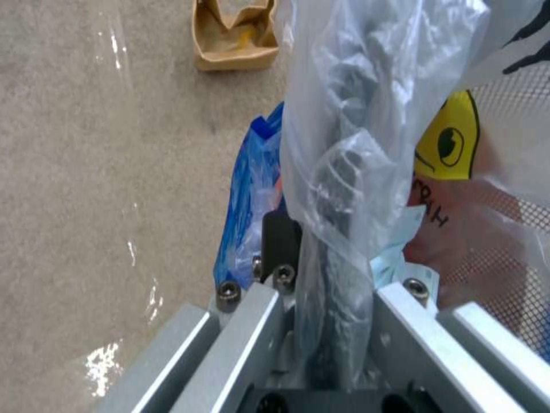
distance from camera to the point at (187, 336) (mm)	74
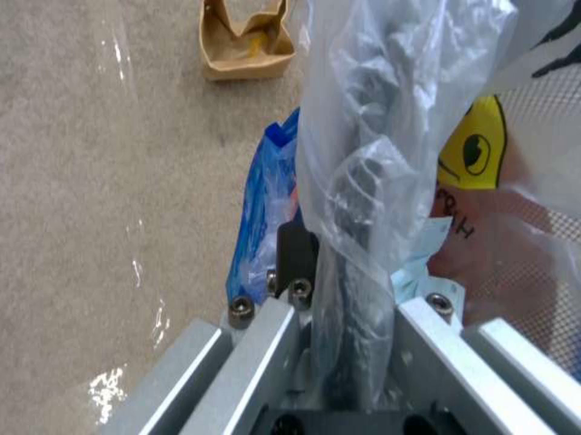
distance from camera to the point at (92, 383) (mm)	329
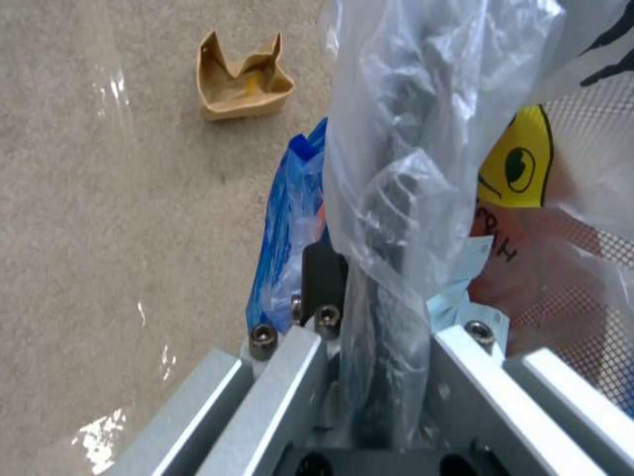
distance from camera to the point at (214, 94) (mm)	506
